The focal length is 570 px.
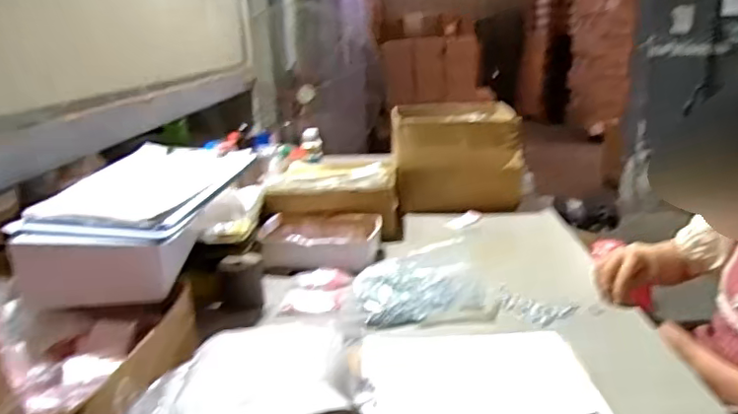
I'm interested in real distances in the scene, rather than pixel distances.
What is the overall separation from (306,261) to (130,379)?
547 mm

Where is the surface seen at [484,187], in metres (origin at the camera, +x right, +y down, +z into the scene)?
(0.315, -0.052, 1.563)

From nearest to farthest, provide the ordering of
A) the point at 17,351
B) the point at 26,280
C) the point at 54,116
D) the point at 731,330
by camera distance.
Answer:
the point at 17,351
the point at 26,280
the point at 731,330
the point at 54,116

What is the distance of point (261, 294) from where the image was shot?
1.113 meters

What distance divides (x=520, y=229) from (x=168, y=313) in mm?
883

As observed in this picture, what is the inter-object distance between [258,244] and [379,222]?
28.1 cm

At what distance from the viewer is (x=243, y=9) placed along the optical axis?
263.9 cm

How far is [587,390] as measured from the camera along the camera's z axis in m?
0.748

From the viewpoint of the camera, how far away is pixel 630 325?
3.066ft

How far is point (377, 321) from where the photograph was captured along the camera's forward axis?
967mm

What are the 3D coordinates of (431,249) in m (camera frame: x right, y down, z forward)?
(0.117, 0.080, 1.077)

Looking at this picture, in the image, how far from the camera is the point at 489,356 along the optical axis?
0.853 meters

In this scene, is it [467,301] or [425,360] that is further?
[467,301]

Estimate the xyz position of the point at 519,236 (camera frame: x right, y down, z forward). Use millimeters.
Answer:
(361, 70, 1377)

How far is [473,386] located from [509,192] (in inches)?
33.54

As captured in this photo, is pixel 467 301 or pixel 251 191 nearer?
pixel 467 301

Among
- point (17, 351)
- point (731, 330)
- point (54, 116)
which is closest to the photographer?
point (17, 351)

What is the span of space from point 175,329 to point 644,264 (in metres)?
0.797

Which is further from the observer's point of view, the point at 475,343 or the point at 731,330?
the point at 731,330

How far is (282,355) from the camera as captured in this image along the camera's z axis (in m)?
0.630

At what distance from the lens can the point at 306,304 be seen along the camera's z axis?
1055mm

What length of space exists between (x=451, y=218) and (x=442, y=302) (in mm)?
550

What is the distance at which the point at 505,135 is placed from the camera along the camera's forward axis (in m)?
1.540
